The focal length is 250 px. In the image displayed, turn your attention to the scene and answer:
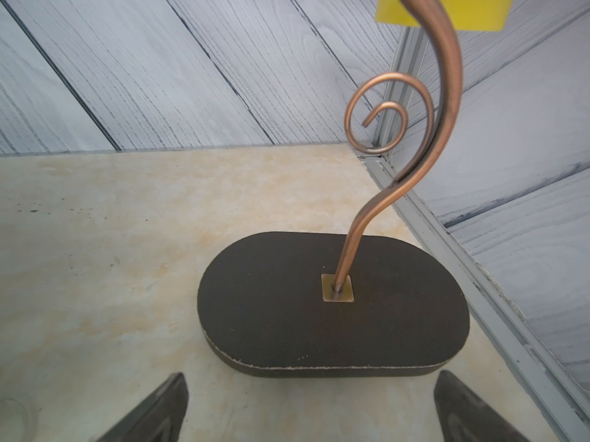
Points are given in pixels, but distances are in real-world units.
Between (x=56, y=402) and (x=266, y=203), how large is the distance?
0.213m

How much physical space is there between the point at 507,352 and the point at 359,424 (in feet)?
0.465

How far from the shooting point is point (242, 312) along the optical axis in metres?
0.180

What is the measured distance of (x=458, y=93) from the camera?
10.0 centimetres

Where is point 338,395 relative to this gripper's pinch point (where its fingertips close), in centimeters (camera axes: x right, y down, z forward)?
(2.1, 5.1, 6.3)

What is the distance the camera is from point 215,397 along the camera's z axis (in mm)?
155

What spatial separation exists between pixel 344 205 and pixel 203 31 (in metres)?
0.262

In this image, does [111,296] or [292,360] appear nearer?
[292,360]

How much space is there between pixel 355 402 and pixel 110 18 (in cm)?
43.0

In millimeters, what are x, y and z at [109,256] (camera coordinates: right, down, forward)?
(-164, 30, 231)

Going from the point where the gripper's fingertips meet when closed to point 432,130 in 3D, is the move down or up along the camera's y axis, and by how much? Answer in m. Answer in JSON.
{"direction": "up", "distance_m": 0.094}

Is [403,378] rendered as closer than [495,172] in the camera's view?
Yes

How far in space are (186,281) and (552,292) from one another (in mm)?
344

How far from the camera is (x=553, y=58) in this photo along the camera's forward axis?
0.747 feet

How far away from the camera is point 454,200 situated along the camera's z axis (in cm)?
31.3

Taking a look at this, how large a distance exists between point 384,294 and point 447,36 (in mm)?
157

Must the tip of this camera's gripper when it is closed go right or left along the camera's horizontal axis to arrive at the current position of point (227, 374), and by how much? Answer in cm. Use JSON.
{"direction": "left", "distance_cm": 5.2}

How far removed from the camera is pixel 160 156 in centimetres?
34.7

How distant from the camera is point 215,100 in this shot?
0.366m

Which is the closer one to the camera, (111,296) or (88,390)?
(88,390)

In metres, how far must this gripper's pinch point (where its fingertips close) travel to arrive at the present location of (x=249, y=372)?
0.085

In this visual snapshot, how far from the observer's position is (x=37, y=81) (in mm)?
327

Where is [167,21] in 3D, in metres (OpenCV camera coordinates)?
(-0.147, -0.216, 0.313)

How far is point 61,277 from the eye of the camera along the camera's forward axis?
214mm

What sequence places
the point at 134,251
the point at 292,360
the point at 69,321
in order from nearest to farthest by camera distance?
1. the point at 292,360
2. the point at 69,321
3. the point at 134,251

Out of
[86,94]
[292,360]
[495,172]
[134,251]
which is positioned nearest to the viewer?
[292,360]

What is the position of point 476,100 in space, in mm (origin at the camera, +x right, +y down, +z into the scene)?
(225, -138, 297)
